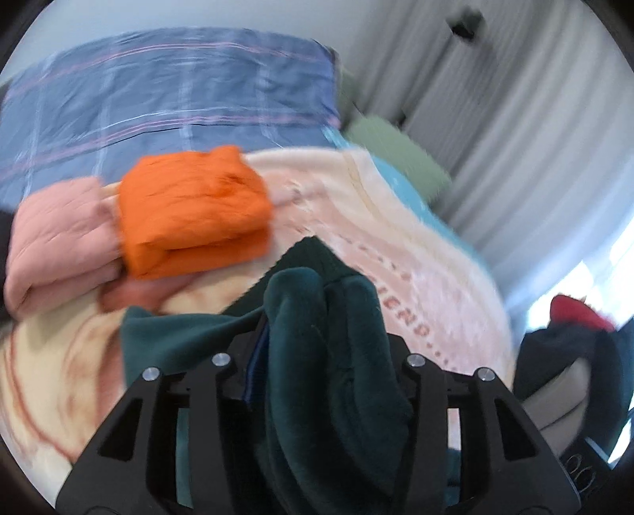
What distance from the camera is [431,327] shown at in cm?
37.7

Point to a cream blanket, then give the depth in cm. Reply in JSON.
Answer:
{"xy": [416, 253], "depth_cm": 54.1}

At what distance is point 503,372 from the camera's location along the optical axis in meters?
0.38

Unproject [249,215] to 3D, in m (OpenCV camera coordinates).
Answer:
(-0.093, -0.051, 0.321)

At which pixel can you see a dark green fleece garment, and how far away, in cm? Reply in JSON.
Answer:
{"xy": [328, 356], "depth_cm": 8.8}

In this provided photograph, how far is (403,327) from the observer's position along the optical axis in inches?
14.51

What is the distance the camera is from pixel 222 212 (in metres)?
0.31

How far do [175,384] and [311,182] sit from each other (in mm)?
617

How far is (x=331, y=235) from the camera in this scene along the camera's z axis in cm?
51.9

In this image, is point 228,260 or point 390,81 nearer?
point 228,260

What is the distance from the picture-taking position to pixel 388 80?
103.6 centimetres

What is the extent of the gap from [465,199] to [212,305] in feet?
3.71

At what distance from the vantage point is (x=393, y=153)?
0.96 m

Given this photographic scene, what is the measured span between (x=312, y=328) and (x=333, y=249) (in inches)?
14.94

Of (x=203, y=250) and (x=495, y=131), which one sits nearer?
(x=203, y=250)

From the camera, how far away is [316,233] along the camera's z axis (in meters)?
0.51

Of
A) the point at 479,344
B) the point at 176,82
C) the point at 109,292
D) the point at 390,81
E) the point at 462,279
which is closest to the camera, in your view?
the point at 109,292

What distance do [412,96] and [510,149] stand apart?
0.56 meters

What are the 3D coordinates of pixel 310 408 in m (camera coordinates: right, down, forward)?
(-0.002, 0.055, 0.073)
